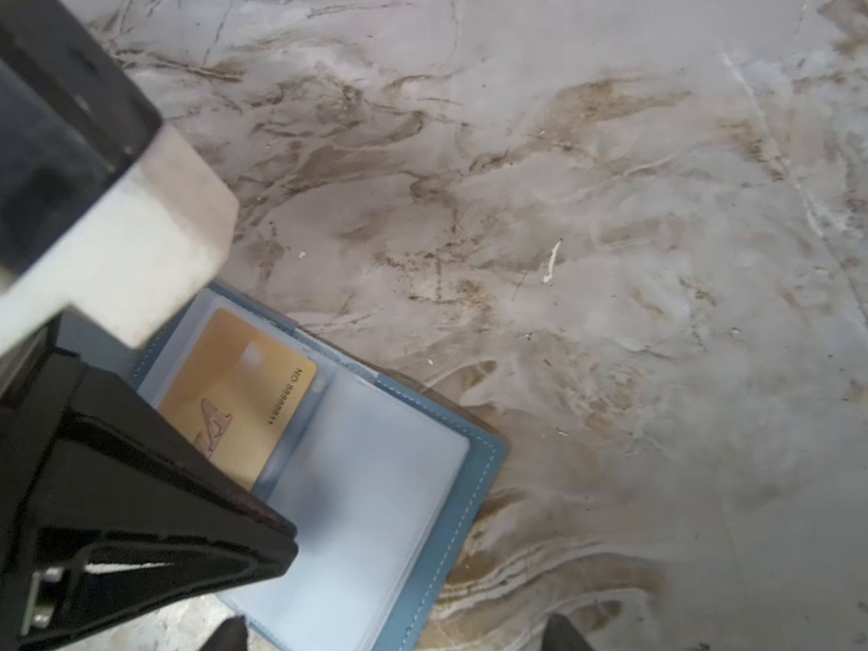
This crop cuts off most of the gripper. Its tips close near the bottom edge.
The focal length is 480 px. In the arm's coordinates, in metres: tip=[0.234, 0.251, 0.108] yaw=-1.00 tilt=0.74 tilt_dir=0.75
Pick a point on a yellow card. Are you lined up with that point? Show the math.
Yellow card: pixel (237, 391)
Going straight down, the gripper lands at: (429, 577)
Error right in the image ≈ -0.077 m
Error up in the image ≈ 0.069 m
Image right, in the arm's axes = (cos(yaw), sin(yaw)) = (cos(-1.00), sin(-1.00)) = (0.540, -0.841)
Image up, in the arm's axes = (-sin(yaw), cos(yaw)) = (0.841, 0.540)
Move = error right · image right + error up · image up = -0.077 · (0.540, -0.841) + 0.069 · (0.841, 0.540) = (0.016, 0.102) m
Target = tip + move = (0.234, 0.251) + (0.016, 0.102) = (0.250, 0.353) m
Distance to move = √(0.016² + 0.102²) = 0.103 m
Lined up (within 0.02 m)? 0.103 ≥ 0.02, so no
